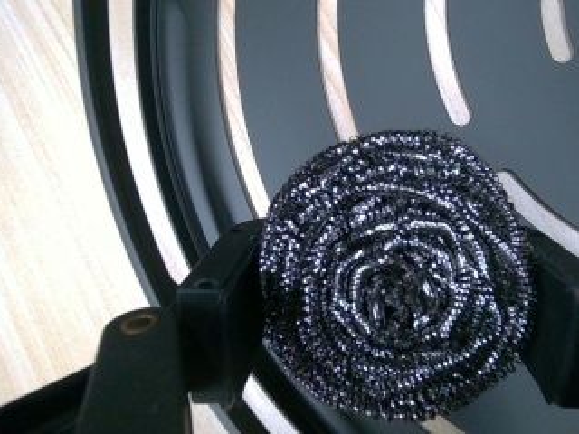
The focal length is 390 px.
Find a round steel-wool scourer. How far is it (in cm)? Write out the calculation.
Location: (397, 252)
Endpoints: (264, 286), (529, 265)
Size in the image = √((529 − 264)² + (286 − 265)²) = 266 px
Real size ≈ 4.5 cm
Depth = focal length × real size / size in the image = 390 × 4.5 / 266 = 6.6 cm
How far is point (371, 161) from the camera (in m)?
0.065
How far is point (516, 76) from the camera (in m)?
0.138
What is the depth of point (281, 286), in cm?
6.7
